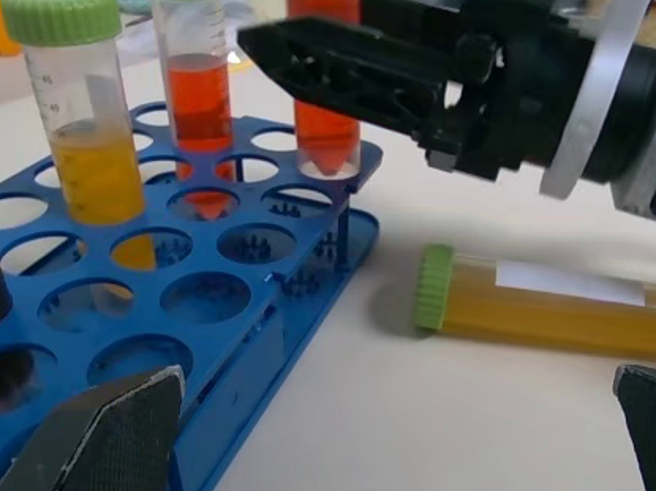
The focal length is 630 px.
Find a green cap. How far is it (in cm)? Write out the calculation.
Position in the image: (49, 14)
Edge pixels: (3, 18), (118, 8)
Size in pixels = √((118 − 3)² + (18 − 8)²) = 115 px
True size ≈ 3.4 cm
Distance = focal length × true size / size in pixels = 630 × 3.4 / 115 = 18.6 cm
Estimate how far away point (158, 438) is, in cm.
9.2
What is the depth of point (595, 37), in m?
0.198
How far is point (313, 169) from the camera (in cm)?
26.7
